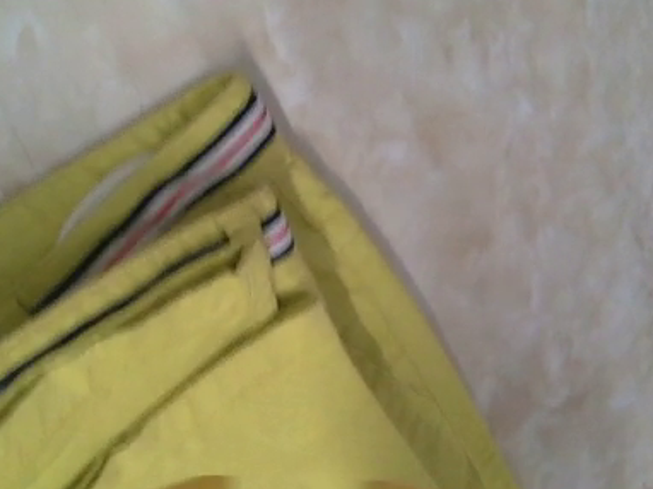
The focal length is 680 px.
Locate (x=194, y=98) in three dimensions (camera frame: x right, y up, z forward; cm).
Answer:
(-5.2, 5.7, 26.1)

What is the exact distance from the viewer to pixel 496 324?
379 millimetres

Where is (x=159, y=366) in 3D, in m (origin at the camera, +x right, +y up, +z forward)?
(-0.058, -0.043, 0.232)

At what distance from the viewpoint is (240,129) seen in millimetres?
259

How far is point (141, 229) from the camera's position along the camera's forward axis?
25.2 centimetres

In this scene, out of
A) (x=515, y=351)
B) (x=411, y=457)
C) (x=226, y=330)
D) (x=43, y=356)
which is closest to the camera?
(x=43, y=356)

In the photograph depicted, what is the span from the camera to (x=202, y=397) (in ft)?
0.827

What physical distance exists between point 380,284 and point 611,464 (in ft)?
0.842

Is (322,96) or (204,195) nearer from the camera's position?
(204,195)

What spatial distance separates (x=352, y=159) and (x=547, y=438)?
0.232 m

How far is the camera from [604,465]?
1.499ft

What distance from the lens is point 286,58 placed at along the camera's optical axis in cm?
28.5

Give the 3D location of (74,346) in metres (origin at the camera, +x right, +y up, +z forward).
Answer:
(-0.079, -0.032, 0.207)

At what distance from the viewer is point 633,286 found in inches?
17.04

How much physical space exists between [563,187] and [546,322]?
80 millimetres

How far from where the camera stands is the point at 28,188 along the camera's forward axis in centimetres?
24.0

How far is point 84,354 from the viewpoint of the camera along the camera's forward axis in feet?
0.679

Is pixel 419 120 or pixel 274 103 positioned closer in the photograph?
pixel 274 103

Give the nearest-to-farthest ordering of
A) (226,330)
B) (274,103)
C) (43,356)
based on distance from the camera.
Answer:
(43,356) → (226,330) → (274,103)

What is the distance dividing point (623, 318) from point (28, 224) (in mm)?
359

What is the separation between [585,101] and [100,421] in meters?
0.301

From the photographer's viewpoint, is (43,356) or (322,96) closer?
(43,356)

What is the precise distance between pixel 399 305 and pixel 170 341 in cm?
13.4
